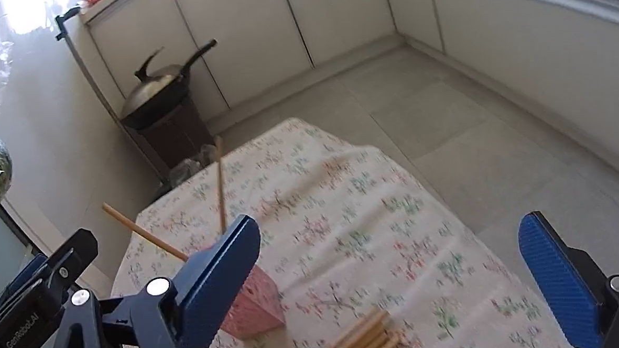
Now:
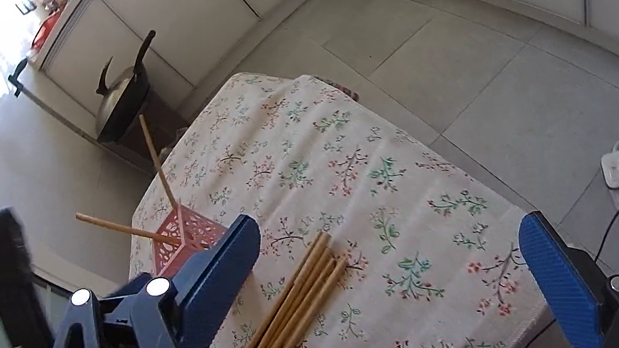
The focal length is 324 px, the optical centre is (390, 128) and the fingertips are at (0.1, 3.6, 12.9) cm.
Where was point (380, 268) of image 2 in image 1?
out of view
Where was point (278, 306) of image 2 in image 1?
out of view
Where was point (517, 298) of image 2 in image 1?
out of view
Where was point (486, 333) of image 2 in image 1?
out of view
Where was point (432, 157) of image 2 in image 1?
[495, 261]
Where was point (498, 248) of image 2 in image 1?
out of view
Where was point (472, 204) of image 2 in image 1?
[529, 310]
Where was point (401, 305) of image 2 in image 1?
out of view
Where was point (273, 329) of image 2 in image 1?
out of view
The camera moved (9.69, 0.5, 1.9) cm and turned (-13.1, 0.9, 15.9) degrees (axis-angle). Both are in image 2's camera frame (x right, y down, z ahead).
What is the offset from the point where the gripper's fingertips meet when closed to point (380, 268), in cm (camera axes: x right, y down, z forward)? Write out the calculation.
In image 1: out of view, so can't triangulate
Estimated depth ≈ 28.0 cm
Right of the camera ≈ -0.9 cm
Down from the camera ≈ 13.0 cm
Offset = (right, down, depth) - fingertips = (-0.9, 13.0, 28.0) - (0.1, 3.6, 12.9) = (-1.0, 9.4, 15.1) cm
If I closed now, would that point be between the fingertips? no
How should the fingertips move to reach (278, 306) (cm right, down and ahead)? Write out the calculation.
In image 1: out of view, so can't triangulate
Estimated depth ≈ 29.1 cm
Right of the camera ≈ -11.9 cm
Down from the camera ≈ 18.9 cm
Offset = (right, down, depth) - fingertips = (-11.9, 18.9, 29.1) - (0.1, 3.6, 12.9) = (-12.0, 15.3, 16.2) cm
If I closed now, would that point be between the fingertips? no
